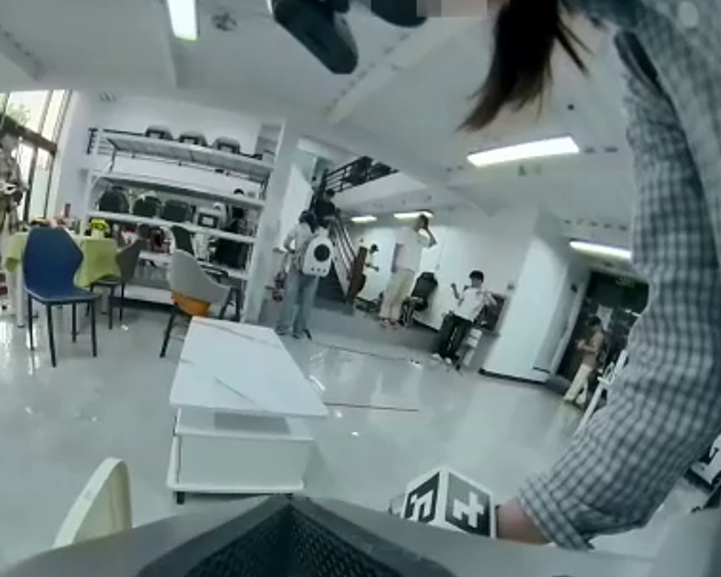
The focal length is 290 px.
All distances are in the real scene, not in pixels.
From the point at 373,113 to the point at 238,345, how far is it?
3.430 m

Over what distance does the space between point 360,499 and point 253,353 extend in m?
0.813

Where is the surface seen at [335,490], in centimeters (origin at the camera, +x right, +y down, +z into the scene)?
(-6.8, 85.8, 104.6)

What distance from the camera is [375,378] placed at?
9.151ft

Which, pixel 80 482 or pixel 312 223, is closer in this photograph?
pixel 80 482

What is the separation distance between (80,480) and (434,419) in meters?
2.337

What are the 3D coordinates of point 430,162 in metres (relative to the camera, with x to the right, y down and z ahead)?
(1.108, -1.927, 4.546)

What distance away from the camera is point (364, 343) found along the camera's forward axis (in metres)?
4.097

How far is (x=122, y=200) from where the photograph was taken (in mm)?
2430

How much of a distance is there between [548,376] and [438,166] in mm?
4499

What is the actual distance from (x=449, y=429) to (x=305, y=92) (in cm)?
384.0

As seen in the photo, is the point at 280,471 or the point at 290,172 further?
the point at 290,172

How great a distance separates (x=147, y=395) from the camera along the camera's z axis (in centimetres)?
119.4

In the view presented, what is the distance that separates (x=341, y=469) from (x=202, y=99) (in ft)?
13.568

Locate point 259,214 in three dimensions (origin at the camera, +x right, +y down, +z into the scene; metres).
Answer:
(-1.204, -0.962, 3.482)

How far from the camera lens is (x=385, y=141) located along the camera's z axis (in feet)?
13.658

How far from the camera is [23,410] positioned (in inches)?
25.63

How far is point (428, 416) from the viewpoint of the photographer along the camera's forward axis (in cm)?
225.5

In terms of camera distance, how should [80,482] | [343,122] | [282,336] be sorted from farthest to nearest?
1. [343,122]
2. [282,336]
3. [80,482]

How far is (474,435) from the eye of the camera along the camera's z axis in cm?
215.5

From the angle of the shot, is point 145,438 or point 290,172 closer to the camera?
point 145,438

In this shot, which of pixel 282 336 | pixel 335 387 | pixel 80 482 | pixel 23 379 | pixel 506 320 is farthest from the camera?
pixel 506 320

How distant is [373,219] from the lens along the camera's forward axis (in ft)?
22.303
